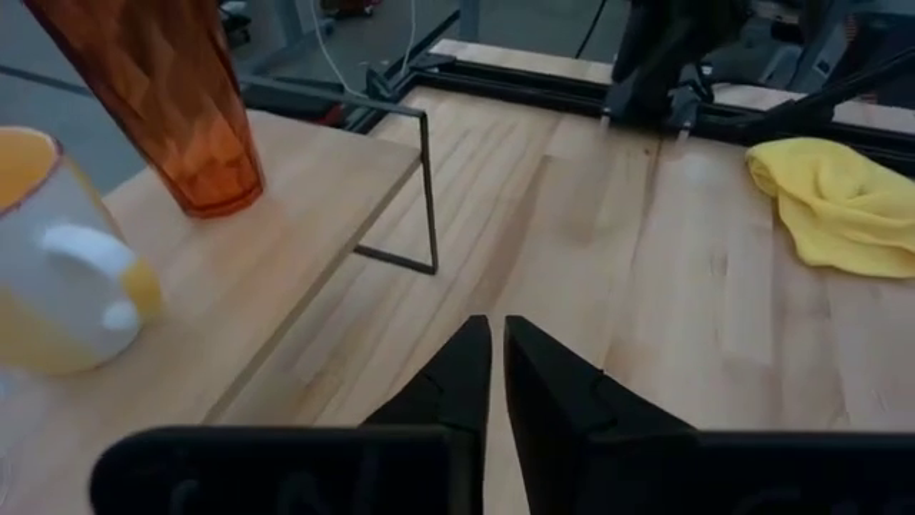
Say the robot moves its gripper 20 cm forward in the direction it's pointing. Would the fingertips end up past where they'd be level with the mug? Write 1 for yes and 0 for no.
1
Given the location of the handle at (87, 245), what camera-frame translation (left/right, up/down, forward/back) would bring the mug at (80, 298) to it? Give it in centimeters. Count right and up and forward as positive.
(1.9, 2.3, -1.9)
